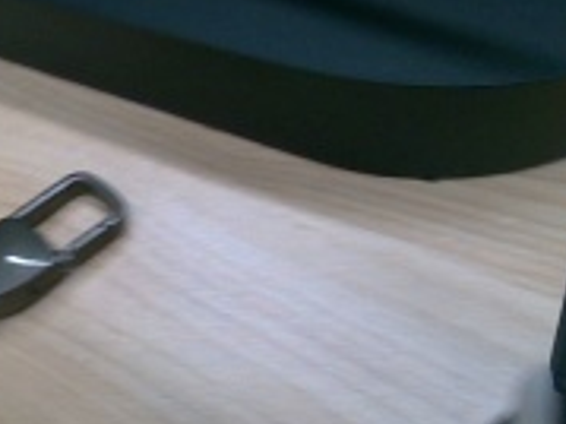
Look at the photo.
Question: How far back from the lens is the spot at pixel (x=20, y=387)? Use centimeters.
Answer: About 13.9 centimeters

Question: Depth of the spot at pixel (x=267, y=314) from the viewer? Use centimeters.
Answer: About 15.0 centimeters

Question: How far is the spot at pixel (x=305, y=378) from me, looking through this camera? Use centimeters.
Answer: About 14.1 centimeters

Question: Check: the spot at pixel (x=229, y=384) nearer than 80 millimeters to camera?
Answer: No

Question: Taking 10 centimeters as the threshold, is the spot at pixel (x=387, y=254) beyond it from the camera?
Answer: Yes

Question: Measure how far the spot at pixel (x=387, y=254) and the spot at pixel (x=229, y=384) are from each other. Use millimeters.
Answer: About 46 millimeters

